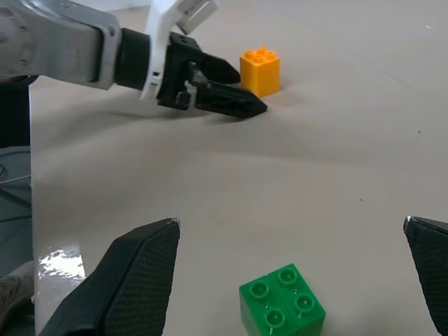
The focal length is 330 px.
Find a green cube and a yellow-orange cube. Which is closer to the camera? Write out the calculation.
Green cube: pixel (283, 314), depth ≈ 14.7 cm
Yellow-orange cube: pixel (259, 64), depth ≈ 33.0 cm
Comparison: 14.7 < 33.0
Closer to the camera: green cube
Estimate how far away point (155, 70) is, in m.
0.277
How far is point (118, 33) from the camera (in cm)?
26.3
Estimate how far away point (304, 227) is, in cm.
22.4
